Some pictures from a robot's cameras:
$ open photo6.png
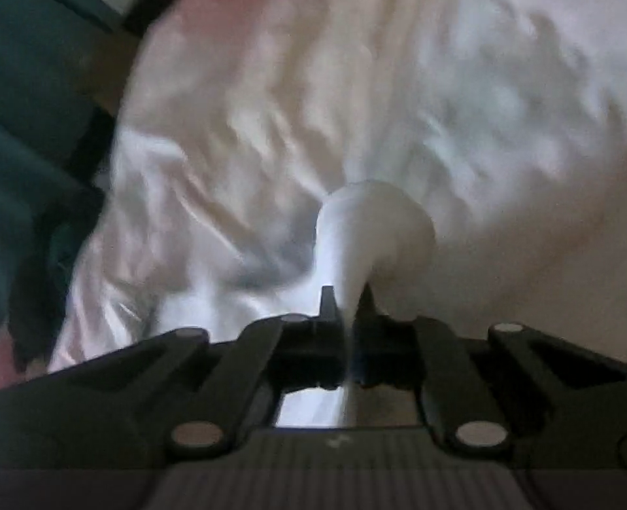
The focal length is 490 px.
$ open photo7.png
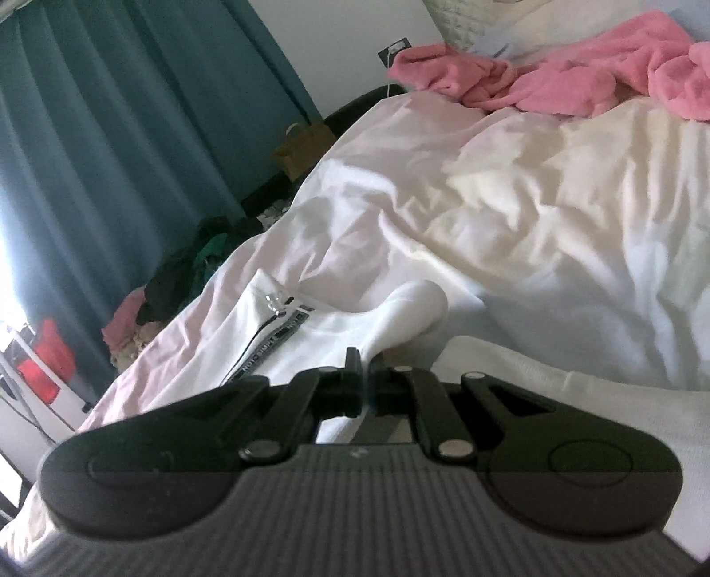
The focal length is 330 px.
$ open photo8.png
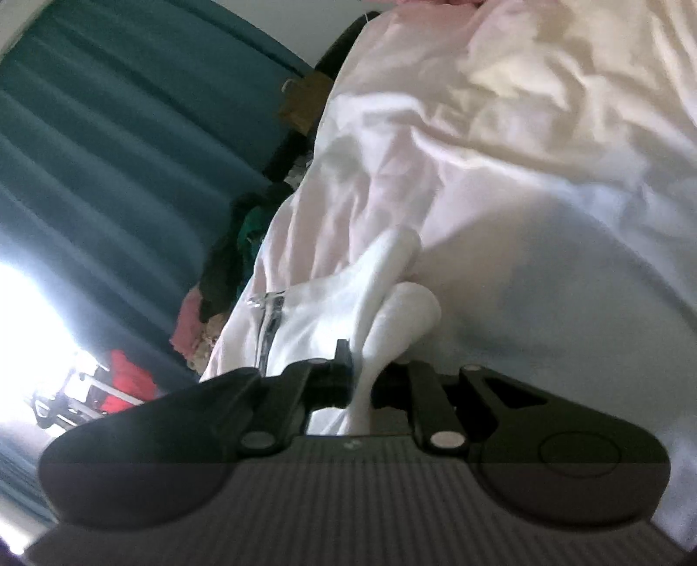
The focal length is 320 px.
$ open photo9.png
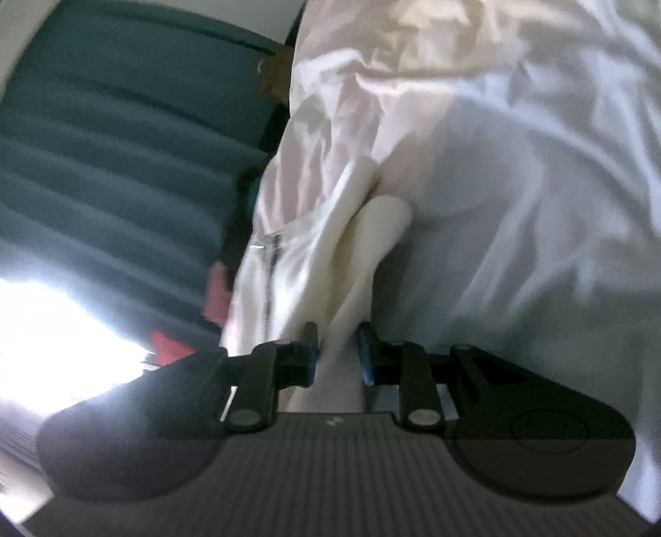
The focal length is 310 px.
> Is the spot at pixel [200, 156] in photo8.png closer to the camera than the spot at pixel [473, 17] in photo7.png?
no
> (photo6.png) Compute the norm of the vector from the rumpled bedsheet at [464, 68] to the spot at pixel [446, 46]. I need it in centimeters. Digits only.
3.5
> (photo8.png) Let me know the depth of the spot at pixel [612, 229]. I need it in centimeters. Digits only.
11.4
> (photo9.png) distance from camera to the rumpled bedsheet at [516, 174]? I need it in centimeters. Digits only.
11.8
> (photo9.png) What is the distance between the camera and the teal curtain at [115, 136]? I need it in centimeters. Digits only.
121.6
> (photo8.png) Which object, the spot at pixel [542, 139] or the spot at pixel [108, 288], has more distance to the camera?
spot at pixel [108, 288]
